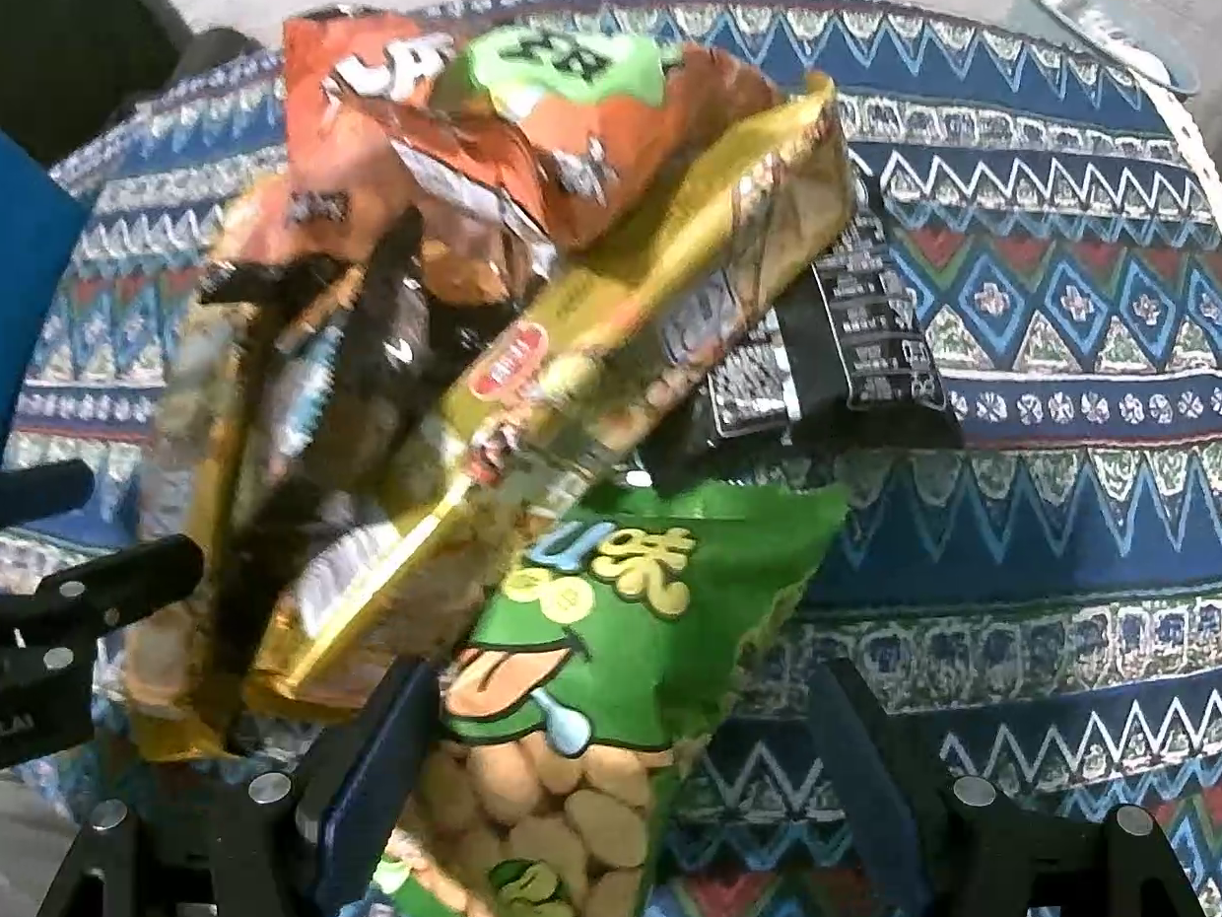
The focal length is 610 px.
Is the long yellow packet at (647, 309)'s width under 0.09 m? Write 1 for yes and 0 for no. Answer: 1
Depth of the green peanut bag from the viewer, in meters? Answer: 0.110 m
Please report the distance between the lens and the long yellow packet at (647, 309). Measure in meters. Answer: 0.125 m
